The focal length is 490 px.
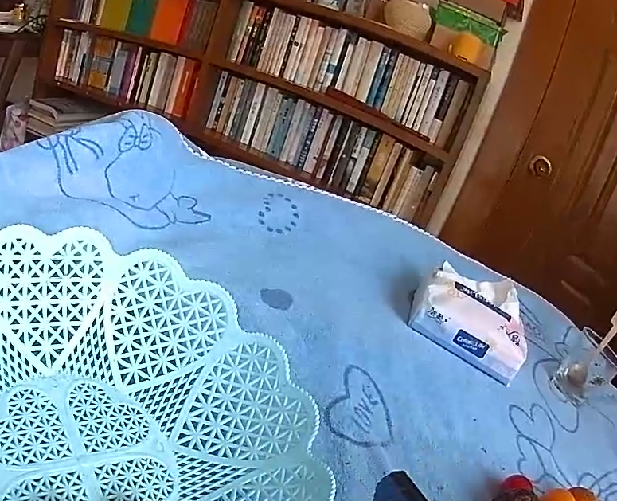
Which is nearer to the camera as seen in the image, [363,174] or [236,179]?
[236,179]

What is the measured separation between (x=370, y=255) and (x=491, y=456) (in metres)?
0.273

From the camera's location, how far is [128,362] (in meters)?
0.249

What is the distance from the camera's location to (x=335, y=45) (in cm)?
141.1

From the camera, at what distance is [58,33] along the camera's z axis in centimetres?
171.6

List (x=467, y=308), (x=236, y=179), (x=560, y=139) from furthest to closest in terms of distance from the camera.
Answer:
(x=560, y=139)
(x=236, y=179)
(x=467, y=308)

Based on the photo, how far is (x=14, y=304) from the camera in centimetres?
21.0

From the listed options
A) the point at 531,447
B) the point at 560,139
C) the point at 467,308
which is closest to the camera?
the point at 531,447

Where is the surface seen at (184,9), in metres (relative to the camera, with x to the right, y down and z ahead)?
(-0.378, -0.873, 1.569)

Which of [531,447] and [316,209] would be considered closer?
[531,447]

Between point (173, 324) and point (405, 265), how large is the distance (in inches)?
14.70

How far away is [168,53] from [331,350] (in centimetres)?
153.9

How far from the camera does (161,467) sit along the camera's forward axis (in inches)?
8.67

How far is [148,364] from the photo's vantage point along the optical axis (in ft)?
0.833

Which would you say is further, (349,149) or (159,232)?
(349,149)

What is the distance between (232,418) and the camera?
0.818 ft

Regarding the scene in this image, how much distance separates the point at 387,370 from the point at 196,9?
1.556 metres

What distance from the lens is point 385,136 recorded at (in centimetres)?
141.5

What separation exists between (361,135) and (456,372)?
1104 millimetres

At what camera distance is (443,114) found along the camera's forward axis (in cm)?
134.8

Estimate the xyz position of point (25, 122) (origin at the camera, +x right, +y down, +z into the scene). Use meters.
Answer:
(-1.142, -0.596, 1.786)

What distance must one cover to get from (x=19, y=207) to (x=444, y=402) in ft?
1.211

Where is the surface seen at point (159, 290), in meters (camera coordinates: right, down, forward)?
(-0.082, 0.021, 0.262)
